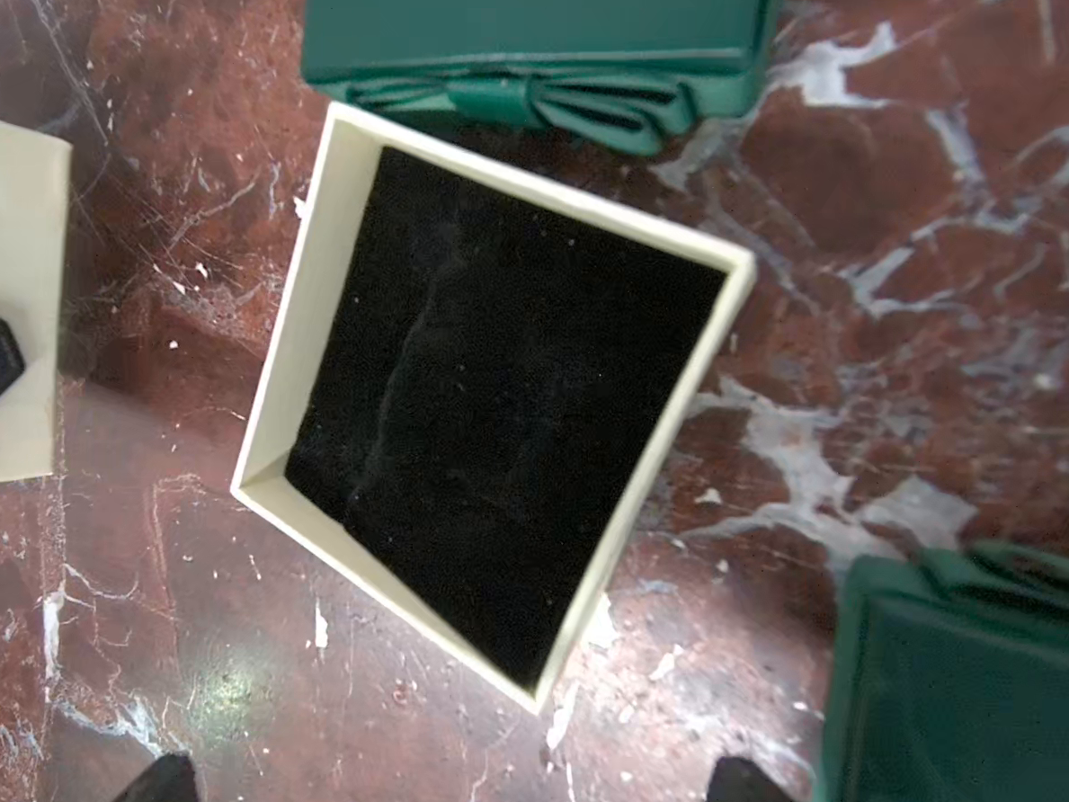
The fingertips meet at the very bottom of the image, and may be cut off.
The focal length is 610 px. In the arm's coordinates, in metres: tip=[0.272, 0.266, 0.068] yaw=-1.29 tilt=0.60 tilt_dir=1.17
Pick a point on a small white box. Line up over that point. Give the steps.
Small white box: pixel (355, 134)
Spot straight below the gripper: (511, 701)
Error right in the picture ≈ -0.036 m
Error up in the picture ≈ 0.104 m
Picture right, in the arm's axes = (cos(yaw), sin(yaw)) = (cos(-1.29), sin(-1.29)) = (0.277, -0.961)
Picture up, in the arm's axes = (-sin(yaw), cos(yaw)) = (0.961, 0.277)
Move = error right × picture right + error up × picture up = -0.036 × (0.277, -0.961) + 0.104 × (0.961, 0.277) = (0.090, 0.063) m
Goal = tip + move = (0.272, 0.266) + (0.090, 0.063) = (0.362, 0.329) m
Distance to move = √(0.090² + 0.063²) = 0.110 m
Lined up already (within 0.02 m)? 0.110 ≥ 0.02, so no
